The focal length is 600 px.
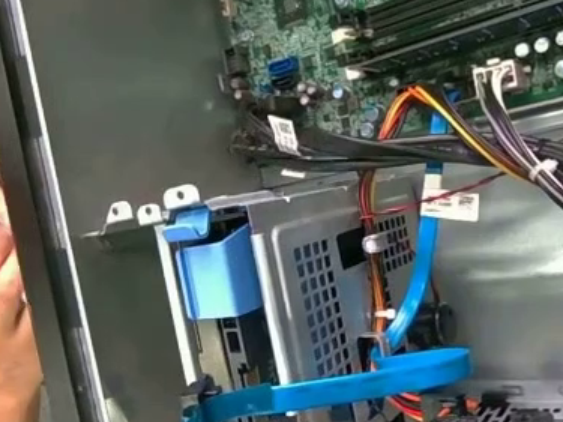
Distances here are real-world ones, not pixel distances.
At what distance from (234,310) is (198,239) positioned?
0.030m

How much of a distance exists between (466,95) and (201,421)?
18.8 centimetres

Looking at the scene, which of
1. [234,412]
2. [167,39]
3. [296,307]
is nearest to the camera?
[234,412]

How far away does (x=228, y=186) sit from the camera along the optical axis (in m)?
0.349

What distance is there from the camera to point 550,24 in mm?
255

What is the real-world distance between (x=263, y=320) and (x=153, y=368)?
9.1 centimetres

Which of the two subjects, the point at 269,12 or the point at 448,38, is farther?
the point at 269,12

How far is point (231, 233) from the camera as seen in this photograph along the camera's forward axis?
8.25 inches

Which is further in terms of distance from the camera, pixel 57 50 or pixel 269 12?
pixel 269 12

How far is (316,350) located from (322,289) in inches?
0.96

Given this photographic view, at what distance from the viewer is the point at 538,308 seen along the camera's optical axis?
296mm

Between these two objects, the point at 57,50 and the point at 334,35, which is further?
the point at 334,35

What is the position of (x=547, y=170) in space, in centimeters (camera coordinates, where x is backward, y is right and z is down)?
(-21.6, 10.0, -1.5)

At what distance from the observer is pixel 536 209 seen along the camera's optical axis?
0.291 meters

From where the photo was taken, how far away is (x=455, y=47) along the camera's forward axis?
0.274 meters

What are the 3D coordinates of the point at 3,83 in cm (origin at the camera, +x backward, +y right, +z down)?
(-23.8, -10.7, -4.9)

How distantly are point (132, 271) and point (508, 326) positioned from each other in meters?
0.193

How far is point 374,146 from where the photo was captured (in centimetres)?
24.9

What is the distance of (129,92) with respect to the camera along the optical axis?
29.4cm

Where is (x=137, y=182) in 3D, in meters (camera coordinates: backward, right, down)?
(-0.289, -0.068, -0.014)

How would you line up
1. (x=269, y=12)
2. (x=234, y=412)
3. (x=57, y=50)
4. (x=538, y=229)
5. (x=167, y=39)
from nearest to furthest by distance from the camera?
(x=234, y=412)
(x=57, y=50)
(x=538, y=229)
(x=167, y=39)
(x=269, y=12)

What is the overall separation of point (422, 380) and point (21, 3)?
20.4 cm

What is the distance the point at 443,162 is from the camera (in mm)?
248
